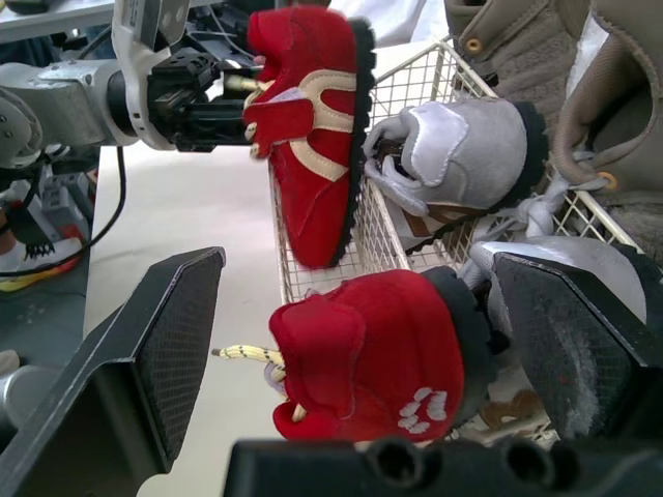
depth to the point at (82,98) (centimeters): 27.9
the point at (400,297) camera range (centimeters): 13.4
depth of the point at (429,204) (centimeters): 22.0
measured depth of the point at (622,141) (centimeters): 16.1
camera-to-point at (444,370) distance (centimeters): 13.1
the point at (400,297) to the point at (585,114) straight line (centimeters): 11.6
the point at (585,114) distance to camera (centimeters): 16.8
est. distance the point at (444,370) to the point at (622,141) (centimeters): 11.9
